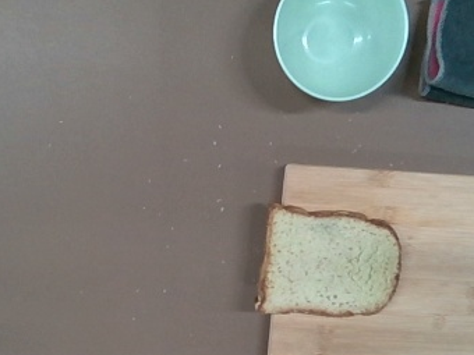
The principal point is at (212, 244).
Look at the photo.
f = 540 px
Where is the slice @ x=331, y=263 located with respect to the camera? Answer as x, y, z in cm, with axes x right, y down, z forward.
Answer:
12.1, 2.0, 55.2
